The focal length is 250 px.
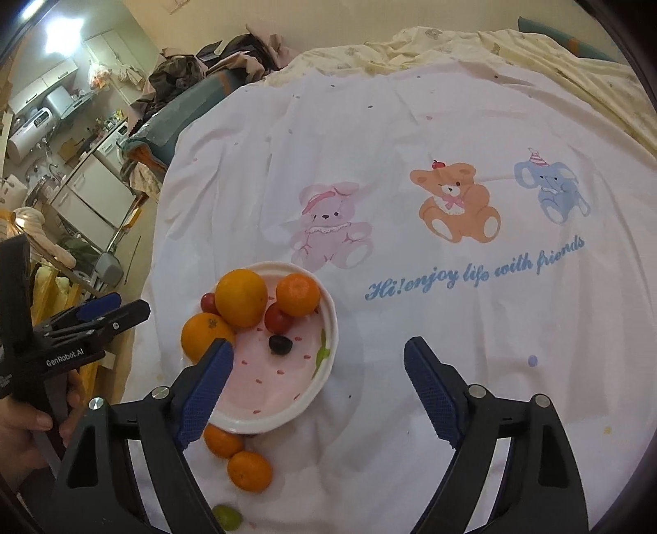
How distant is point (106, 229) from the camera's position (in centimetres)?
179.1

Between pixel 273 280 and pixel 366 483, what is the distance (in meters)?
0.24

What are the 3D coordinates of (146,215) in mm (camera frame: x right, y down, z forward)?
(-1537, -520, 1835)

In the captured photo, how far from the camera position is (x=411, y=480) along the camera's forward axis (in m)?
0.14

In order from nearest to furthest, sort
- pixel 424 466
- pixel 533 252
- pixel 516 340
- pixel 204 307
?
pixel 424 466 < pixel 516 340 < pixel 533 252 < pixel 204 307

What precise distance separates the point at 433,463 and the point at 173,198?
22.68 inches

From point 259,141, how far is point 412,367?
1.746 ft

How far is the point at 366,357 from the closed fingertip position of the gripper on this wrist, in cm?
11.1

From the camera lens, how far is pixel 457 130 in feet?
1.05

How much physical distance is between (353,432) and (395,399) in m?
0.05

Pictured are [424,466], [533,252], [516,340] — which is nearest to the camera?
[424,466]

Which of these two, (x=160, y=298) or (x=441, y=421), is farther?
(x=160, y=298)

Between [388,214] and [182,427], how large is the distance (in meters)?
0.29

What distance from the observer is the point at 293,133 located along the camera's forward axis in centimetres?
42.3

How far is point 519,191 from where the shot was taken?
0.762 feet

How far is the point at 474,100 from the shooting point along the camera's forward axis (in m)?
0.35

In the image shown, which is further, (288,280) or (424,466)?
(288,280)

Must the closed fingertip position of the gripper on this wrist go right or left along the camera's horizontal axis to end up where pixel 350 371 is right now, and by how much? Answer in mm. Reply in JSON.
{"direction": "right", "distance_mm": 28}

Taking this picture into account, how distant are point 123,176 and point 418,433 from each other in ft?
3.43

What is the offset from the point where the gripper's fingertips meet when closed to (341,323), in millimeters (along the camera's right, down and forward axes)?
(22, 13, 122)

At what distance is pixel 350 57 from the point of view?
0.63m

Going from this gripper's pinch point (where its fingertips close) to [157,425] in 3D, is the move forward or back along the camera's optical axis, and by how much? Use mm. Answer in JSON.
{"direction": "back", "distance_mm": 75}

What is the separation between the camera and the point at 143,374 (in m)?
0.27

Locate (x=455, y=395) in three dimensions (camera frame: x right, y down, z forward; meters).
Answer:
(0.046, 0.041, 0.069)

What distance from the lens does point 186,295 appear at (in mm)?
328

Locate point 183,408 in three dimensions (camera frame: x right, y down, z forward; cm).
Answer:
(-4.4, 4.4, 6.5)

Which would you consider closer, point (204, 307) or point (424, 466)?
point (424, 466)
